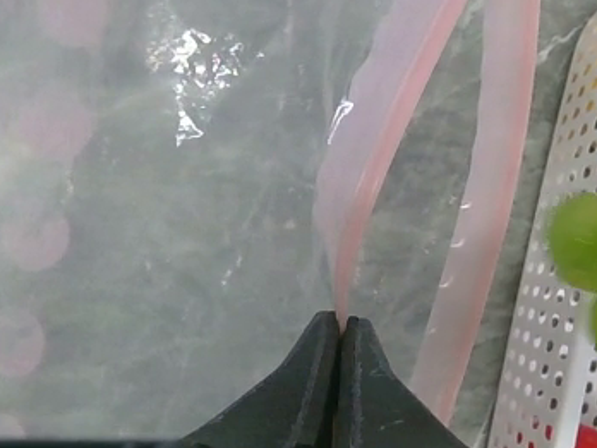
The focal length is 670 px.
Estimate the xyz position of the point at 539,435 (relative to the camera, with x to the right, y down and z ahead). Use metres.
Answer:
(0.102, 0.090, 0.272)

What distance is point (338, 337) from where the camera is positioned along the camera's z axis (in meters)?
0.130

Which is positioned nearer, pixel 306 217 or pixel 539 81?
pixel 306 217

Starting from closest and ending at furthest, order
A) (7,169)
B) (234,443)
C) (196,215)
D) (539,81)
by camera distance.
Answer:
(234,443) < (7,169) < (196,215) < (539,81)

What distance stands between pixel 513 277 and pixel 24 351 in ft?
0.761

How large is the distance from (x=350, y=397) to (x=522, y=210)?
0.896 feet

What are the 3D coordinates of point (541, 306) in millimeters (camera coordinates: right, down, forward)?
(113, 38, 301)

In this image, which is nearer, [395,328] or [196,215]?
[196,215]

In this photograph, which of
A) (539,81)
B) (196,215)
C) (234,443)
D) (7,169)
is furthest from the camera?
(539,81)

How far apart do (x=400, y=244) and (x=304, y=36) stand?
0.107 metres

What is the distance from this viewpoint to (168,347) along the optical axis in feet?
0.969

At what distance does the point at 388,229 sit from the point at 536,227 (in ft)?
0.258

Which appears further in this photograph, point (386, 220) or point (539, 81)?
point (539, 81)

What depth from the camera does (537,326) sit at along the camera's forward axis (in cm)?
30.0

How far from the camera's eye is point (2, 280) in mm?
278

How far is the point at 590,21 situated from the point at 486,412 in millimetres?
211

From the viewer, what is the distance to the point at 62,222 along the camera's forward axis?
0.284 m

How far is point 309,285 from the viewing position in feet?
1.025

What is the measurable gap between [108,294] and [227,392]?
0.067 m

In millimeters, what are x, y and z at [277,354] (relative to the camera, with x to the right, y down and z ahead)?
(-9, 60, 308)

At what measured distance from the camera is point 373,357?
11.4cm

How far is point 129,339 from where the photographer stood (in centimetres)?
29.1

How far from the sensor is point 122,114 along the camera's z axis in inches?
11.41
